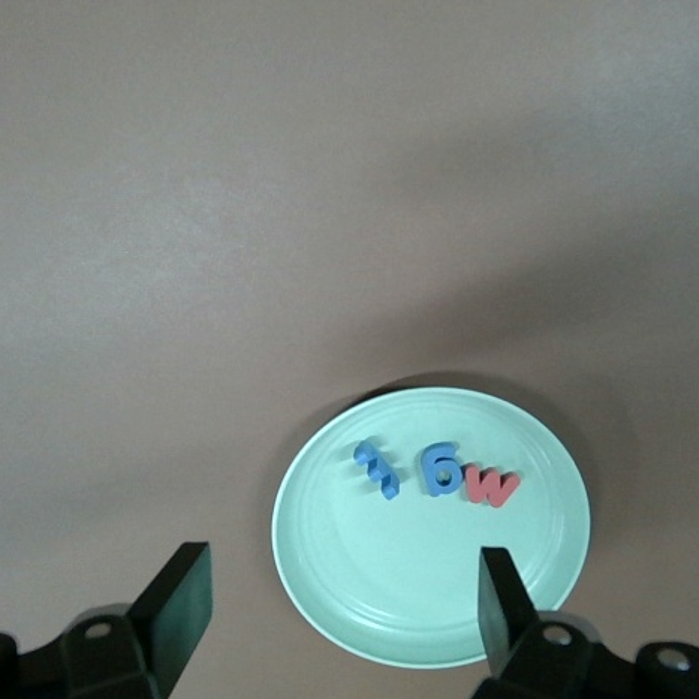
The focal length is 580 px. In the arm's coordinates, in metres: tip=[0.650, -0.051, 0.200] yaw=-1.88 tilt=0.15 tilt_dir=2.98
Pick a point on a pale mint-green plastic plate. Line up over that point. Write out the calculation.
Pale mint-green plastic plate: pixel (374, 569)
Spot straight below the gripper: (358, 388)
Gap right in the picture ≈ 0.008 m
Gap up in the picture ≈ -0.129 m
Picture right, in the arm's axes = (cos(yaw), sin(yaw)) = (cos(-1.88), sin(-1.88)) = (-0.304, -0.953)
Picture up, in the arm's axes = (-sin(yaw), cos(yaw)) = (0.953, -0.304)
Move = gap right * picture right + gap up * picture up = 0.008 * (-0.304, -0.953) + (-0.129) * (0.953, -0.304) = (-0.125, 0.032) m
Target = tip + move = (0.650, -0.051) + (-0.125, 0.032) = (0.525, -0.019) m
Length of the move = sqrt((-0.125)^2 + 0.032^2) = 0.129 m
Lined up to begin with (within 0.02 m)? 0.129 >= 0.02, so no
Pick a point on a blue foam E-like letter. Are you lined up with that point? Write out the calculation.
Blue foam E-like letter: pixel (368, 457)
Spot straight below the gripper: (358, 388)
Gap right in the picture ≈ 0.006 m
Gap up in the picture ≈ -0.039 m
Picture right, in the arm's axes = (cos(yaw), sin(yaw)) = (cos(-1.88), sin(-1.88)) = (-0.304, -0.953)
Picture up, in the arm's axes = (-sin(yaw), cos(yaw)) = (0.953, -0.304)
Move = gap right * picture right + gap up * picture up = 0.006 * (-0.304, -0.953) + (-0.039) * (0.953, -0.304) = (-0.039, 0.006) m
Target = tip + move = (0.650, -0.051) + (-0.039, 0.006) = (0.611, -0.045) m
Length of the move = sqrt((-0.039)^2 + 0.006^2) = 0.039 m
Lined up (within 0.02 m)? 0.039 >= 0.02, so no
